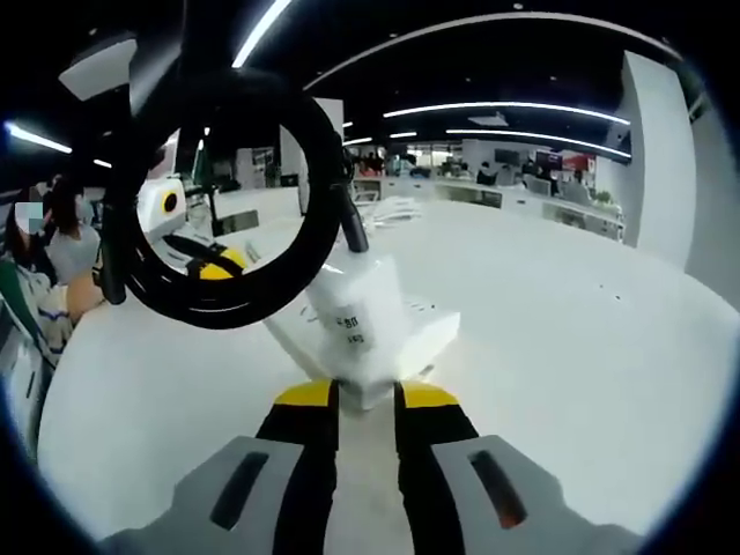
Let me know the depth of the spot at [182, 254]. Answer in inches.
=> 9.0 inches
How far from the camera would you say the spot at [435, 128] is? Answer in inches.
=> 170.0 inches
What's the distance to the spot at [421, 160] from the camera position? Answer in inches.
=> 181.5 inches
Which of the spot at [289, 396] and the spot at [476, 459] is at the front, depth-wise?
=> the spot at [476, 459]
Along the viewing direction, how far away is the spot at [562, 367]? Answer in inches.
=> 5.2 inches
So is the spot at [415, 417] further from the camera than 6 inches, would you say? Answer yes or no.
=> no
